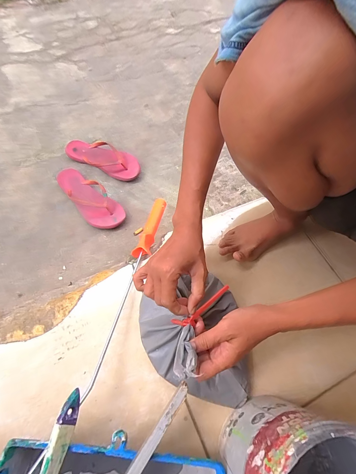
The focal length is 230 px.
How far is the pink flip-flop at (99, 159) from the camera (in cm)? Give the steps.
Endpoints: (67, 143), (139, 175)
Actual span ~ 24.8 cm
Span in pixels = sqrt((139 - 67)**2 + (175 - 143)**2) = 79 px
Distance = focal length * actual span / span in pixels = 230 * 24.8 / 79 = 72.2 cm
